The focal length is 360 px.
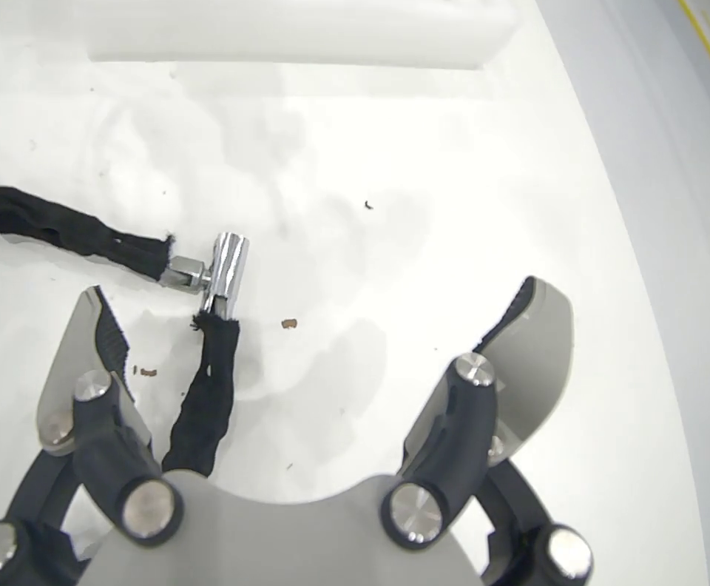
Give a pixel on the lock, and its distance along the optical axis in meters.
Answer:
(228, 268), 0.181 meters

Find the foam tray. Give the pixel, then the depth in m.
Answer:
[279,33], 0.208 m

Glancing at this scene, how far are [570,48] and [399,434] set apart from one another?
1812 mm

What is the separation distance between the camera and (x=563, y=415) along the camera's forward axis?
272 mm

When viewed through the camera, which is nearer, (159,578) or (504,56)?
(159,578)

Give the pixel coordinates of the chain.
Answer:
(28, 225)

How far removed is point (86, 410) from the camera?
7.0cm

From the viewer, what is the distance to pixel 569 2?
1506 mm

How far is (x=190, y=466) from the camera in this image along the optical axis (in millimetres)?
154

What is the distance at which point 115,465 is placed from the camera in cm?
6.2

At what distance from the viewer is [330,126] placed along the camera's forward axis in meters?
0.24

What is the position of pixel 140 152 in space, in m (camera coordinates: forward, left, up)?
(0.185, 0.126, 0.082)

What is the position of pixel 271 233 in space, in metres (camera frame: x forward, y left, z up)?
(0.209, 0.052, 0.035)

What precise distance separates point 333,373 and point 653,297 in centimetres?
151.1

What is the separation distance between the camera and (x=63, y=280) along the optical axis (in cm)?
16.1

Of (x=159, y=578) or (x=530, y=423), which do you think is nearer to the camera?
(x=159, y=578)

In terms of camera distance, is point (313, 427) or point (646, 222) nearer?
point (313, 427)

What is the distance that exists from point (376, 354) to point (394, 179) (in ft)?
0.40

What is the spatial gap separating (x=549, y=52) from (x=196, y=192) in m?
0.36

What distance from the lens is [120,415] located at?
0.239 feet
